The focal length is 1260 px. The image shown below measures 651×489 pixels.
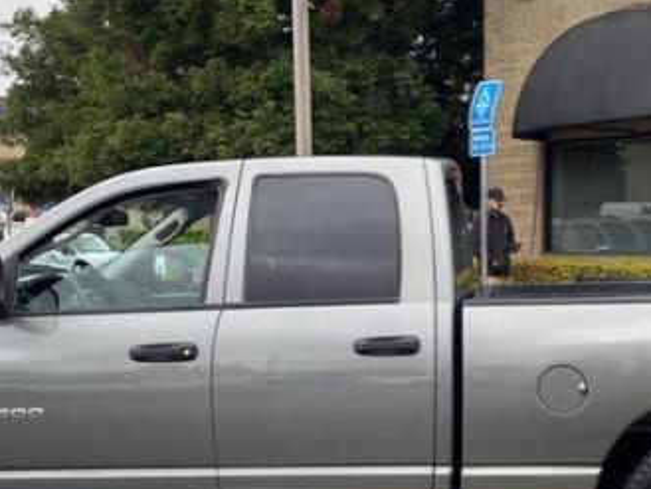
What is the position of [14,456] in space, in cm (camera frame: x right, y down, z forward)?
(-129, 88, 528)

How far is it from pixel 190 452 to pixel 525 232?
12387 mm

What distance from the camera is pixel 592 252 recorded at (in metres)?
16.2

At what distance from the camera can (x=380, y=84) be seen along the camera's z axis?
727 inches

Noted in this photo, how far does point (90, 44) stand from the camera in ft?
67.6

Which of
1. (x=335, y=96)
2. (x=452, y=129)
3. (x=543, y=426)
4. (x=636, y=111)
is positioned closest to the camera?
(x=543, y=426)

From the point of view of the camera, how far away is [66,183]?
2082 cm

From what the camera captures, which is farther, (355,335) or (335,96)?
(335,96)

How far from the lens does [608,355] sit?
482cm

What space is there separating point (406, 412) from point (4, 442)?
1694mm

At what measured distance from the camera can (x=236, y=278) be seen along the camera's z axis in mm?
5220

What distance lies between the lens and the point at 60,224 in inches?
210

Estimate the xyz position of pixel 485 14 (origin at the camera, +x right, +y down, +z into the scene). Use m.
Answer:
(2.26, -3.22, 17.91)

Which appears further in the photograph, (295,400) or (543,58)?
(543,58)

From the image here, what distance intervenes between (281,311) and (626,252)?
11430 millimetres

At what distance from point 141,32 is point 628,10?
25.4 feet

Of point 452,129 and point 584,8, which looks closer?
point 584,8

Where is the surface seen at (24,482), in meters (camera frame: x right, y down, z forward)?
(-1.25, 0.99, 5.27)

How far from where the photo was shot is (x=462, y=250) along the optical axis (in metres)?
5.41

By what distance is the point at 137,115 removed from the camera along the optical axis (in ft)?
61.2

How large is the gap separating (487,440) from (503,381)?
0.80 feet

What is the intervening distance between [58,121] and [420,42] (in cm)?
606

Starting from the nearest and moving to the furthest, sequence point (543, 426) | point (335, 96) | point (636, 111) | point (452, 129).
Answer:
point (543, 426) < point (636, 111) < point (335, 96) < point (452, 129)
